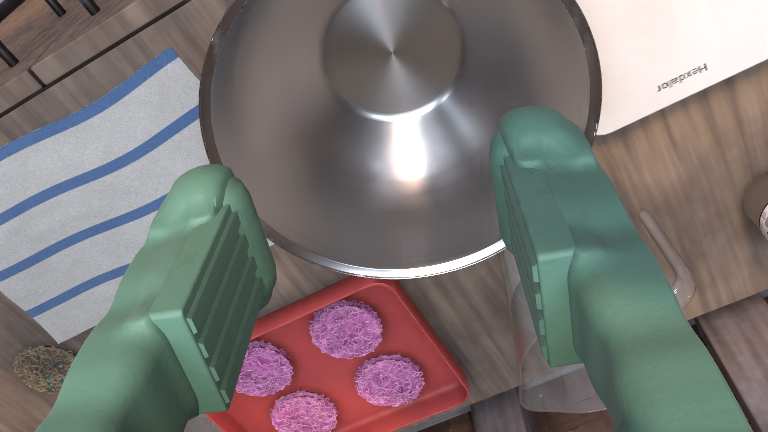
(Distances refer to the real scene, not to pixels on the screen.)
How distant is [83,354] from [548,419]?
82.3cm

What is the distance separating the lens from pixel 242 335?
0.122 m

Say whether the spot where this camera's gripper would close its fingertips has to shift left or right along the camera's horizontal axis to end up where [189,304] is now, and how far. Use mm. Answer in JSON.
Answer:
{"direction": "left", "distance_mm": 28}

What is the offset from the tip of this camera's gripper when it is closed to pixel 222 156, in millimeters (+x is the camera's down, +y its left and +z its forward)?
(-39, 107, 341)

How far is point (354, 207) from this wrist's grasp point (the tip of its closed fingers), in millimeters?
435

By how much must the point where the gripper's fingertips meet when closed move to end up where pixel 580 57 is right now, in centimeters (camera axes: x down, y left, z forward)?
(-10.0, -12.7, 31.7)

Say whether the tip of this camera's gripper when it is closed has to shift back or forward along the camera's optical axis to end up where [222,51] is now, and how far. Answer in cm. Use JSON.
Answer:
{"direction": "forward", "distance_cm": 30.4}

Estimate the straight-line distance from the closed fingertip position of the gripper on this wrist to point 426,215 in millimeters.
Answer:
435

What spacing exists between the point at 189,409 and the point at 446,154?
48.7 cm

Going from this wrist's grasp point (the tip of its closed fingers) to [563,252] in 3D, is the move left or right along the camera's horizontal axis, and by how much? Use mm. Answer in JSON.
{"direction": "right", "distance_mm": 26}

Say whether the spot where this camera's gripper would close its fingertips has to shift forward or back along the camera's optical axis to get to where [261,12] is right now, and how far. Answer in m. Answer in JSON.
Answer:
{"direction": "forward", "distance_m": 0.347}

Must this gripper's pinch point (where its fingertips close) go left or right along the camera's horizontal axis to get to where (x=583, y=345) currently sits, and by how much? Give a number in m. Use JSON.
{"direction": "right", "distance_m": 0.029}

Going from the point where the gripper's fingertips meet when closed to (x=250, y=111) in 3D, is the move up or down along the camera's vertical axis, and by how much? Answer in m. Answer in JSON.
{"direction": "up", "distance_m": 0.075}

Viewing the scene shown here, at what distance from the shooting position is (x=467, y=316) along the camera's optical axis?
0.732 meters

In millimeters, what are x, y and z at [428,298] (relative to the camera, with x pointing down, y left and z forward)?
(83, -45, 716)

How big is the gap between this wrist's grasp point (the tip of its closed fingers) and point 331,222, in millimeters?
419

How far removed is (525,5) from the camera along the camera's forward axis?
491 millimetres

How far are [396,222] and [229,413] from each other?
363mm

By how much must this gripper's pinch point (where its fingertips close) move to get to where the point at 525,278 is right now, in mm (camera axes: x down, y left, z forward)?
(11, -24, -24)

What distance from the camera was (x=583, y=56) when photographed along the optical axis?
447 millimetres
